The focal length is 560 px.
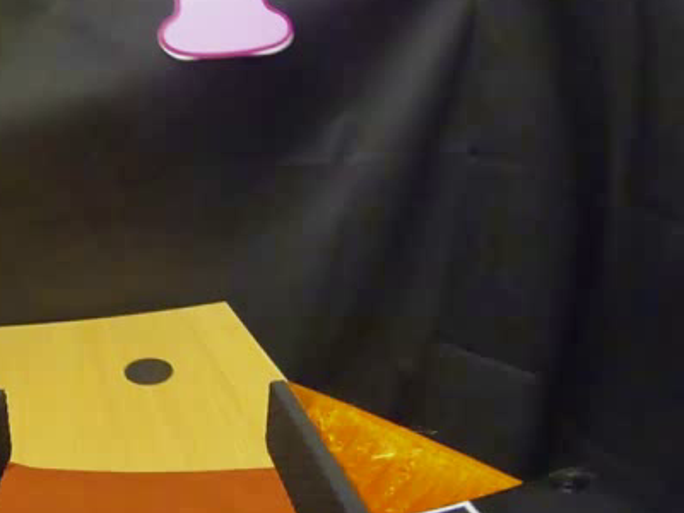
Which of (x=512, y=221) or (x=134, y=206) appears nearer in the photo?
(x=134, y=206)

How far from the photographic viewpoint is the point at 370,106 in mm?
776

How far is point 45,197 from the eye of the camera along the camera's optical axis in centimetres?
57.3

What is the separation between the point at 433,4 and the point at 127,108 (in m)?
0.510

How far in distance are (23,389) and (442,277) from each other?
68.7 cm

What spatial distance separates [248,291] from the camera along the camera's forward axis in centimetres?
79.1

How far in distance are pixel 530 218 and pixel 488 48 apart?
30.4 cm

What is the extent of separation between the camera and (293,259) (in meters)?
0.806

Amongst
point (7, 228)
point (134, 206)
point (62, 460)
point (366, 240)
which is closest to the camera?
point (62, 460)

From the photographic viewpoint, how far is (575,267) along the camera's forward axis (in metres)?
0.805

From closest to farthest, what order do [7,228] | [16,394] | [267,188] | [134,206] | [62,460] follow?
[62,460]
[16,394]
[7,228]
[134,206]
[267,188]

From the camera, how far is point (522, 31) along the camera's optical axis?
763 millimetres

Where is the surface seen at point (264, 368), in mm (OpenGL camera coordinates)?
(-83, -149, -632)

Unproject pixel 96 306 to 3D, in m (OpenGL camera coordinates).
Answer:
(-0.320, -0.085, -0.683)

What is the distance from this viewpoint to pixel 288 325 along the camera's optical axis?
846mm

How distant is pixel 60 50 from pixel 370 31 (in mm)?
434

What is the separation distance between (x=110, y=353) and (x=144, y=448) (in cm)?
19.1

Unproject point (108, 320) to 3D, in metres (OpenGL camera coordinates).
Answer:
(-0.304, -0.106, -0.687)

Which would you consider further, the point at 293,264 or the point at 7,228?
the point at 293,264

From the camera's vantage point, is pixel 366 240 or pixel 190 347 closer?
pixel 190 347

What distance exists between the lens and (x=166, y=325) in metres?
0.701

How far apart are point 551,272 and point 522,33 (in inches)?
16.10

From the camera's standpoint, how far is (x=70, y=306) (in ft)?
2.177
